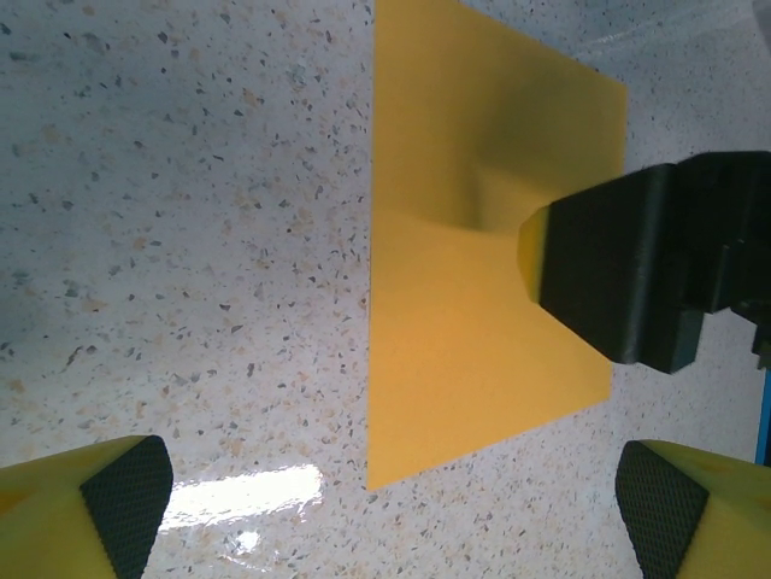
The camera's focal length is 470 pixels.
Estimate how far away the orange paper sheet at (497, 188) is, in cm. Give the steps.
Physical size ≈ 19.5 cm
Edges: (493, 441), (500, 24)
Apparent size = √((500 - 493)² + (441 - 24)²) = 417 px
Distance = focal length × physical size / apparent size = 470 × 19.5 / 417 = 22.0 cm
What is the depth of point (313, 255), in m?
0.16
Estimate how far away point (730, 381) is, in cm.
47.3
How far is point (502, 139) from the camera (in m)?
0.22
